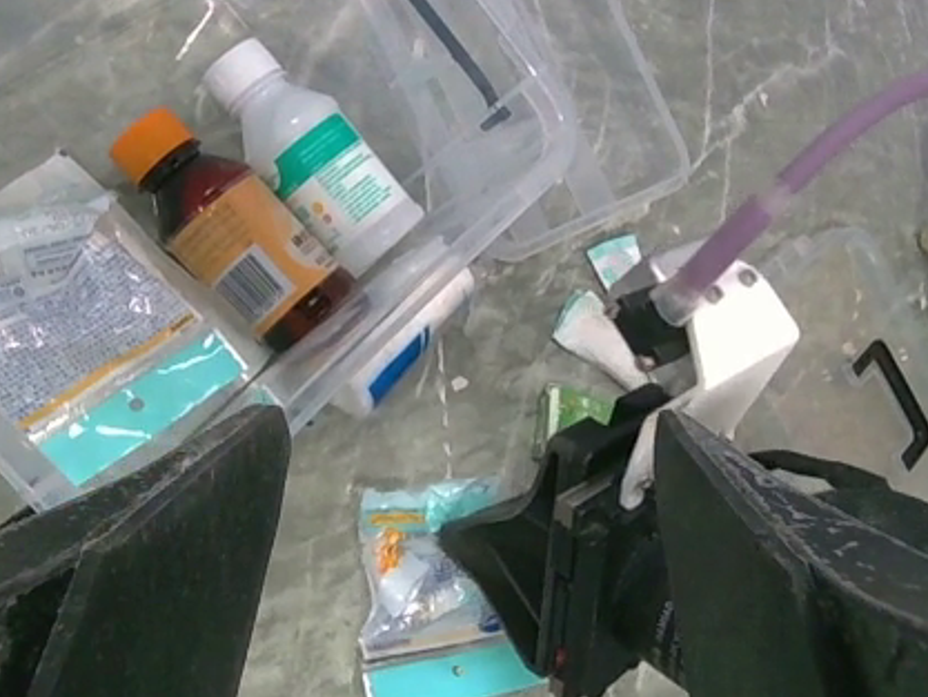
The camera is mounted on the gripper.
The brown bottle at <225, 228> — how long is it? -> 9.8 centimetres
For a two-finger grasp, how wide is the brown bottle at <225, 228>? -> 4.2 centimetres
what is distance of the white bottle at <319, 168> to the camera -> 34.5 centimetres
